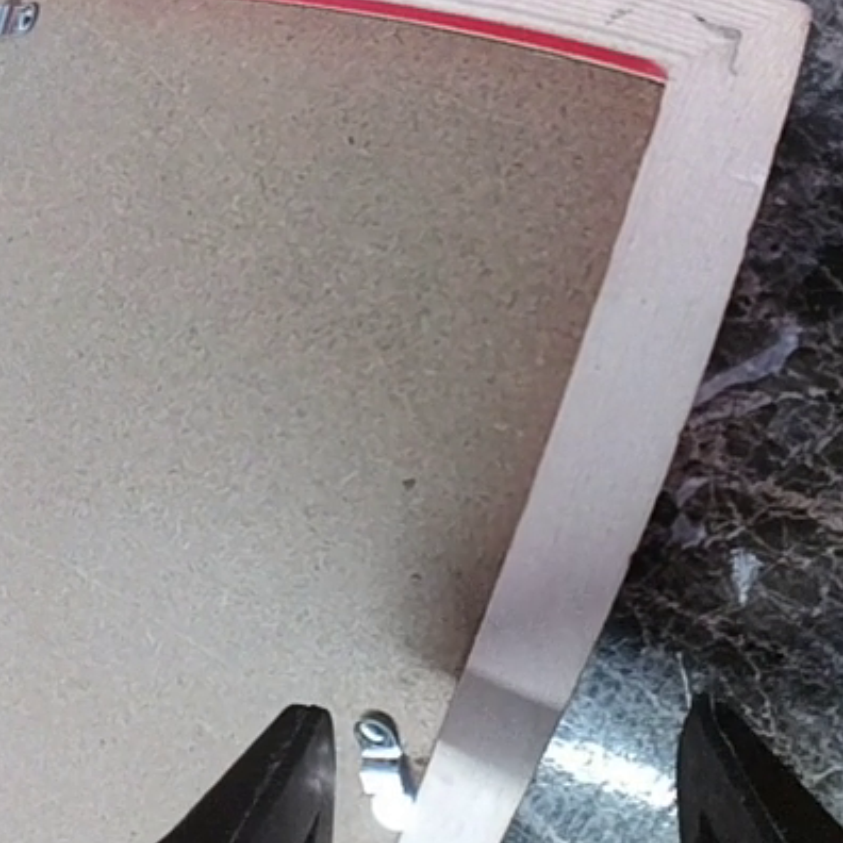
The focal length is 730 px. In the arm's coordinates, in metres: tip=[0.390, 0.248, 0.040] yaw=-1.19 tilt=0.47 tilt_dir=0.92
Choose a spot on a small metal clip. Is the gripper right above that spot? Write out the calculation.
Small metal clip: at (384, 765)
Going straight down, the gripper lands at: (517, 722)
Gap right in the picture ≈ -0.027 m
Gap up in the picture ≈ -0.019 m
Picture right, in the arm's axes = (cos(yaw), sin(yaw)) = (cos(-1.19), sin(-1.19)) = (0.372, -0.928)
Picture up, in the arm's axes = (-sin(yaw), cos(yaw)) = (0.928, 0.372)
Move = gap right × picture right + gap up × picture up = -0.027 × (0.372, -0.928) + (-0.019) × (0.928, 0.372) = (-0.028, 0.018) m
Target = tip + move = (0.390, 0.248) + (-0.028, 0.018) = (0.362, 0.266) m
Distance to move = √((-0.028)² + 0.018²) = 0.033 m
Lined up (within 0.02 m)? 0.033 ≥ 0.02, so no
